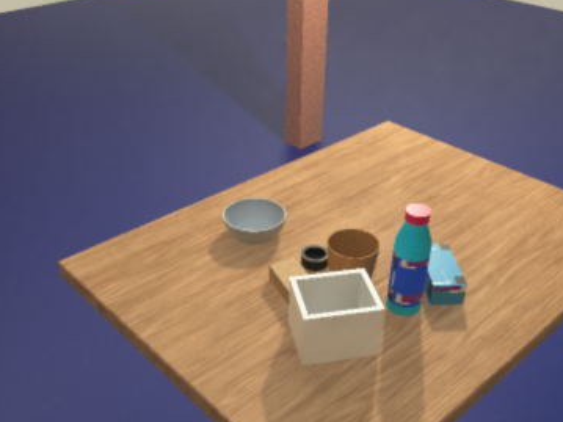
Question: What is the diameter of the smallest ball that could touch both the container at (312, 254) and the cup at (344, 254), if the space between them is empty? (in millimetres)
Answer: around 15 mm

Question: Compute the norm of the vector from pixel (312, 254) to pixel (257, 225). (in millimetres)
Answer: around 118 mm

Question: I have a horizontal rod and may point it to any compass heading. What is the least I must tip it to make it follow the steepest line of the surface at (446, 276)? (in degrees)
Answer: around 1°

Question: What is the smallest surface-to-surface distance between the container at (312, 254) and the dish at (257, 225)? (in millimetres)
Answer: around 52 mm

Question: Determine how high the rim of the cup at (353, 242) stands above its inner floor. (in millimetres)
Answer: around 65 mm

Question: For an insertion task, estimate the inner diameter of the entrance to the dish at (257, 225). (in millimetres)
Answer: around 93 mm

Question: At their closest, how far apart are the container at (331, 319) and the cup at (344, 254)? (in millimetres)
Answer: around 30 mm

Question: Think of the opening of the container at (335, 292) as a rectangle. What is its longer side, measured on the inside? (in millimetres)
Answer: around 83 mm

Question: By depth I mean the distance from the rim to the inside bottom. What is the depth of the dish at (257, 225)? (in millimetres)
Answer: around 32 mm

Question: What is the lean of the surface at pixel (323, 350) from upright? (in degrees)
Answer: around 0°

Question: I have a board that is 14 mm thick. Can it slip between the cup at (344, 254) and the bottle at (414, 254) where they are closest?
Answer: yes

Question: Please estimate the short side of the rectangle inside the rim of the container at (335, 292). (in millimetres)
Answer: around 67 mm

